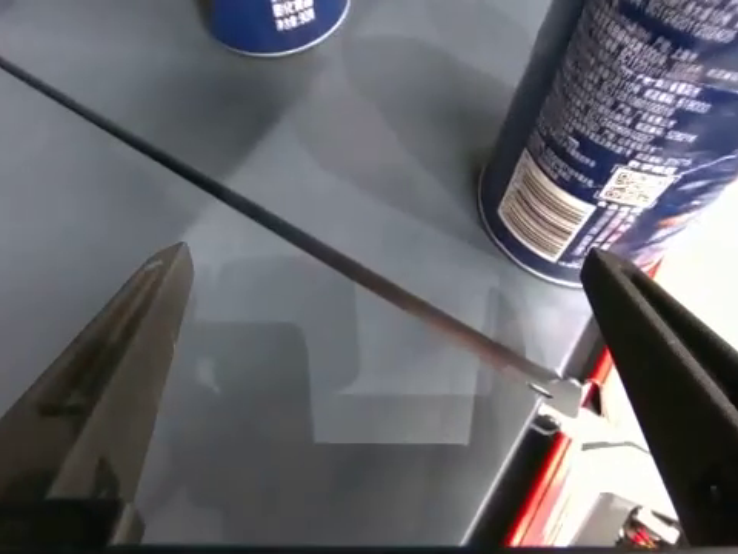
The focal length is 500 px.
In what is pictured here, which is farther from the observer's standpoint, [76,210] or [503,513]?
[76,210]

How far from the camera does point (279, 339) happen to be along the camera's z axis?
0.552 feet

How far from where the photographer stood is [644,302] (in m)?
0.106

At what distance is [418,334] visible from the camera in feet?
0.551

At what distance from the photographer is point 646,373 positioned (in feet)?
0.339

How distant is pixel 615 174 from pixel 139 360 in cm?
11.0

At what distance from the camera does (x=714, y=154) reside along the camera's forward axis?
109 mm

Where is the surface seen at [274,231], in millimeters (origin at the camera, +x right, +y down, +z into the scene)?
(-35, -16, 187)

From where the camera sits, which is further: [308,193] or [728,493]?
[308,193]

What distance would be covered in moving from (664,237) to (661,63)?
63 millimetres

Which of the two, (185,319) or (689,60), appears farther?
(185,319)

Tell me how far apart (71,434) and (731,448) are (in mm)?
99

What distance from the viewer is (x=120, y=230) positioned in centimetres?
18.8

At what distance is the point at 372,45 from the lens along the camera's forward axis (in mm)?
223

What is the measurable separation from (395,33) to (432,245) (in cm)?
10.7

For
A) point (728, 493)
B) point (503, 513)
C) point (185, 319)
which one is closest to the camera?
point (728, 493)

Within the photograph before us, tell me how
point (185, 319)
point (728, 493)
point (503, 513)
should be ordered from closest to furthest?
point (728, 493), point (503, 513), point (185, 319)

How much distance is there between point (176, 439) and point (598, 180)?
0.461 ft

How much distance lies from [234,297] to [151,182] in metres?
0.062

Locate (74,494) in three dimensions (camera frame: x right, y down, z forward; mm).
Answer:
(-40, 30, 67)

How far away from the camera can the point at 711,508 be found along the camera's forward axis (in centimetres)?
8.6

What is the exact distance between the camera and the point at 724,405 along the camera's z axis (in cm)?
8.4

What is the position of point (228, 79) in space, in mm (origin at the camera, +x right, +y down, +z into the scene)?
(-60, -84, 217)
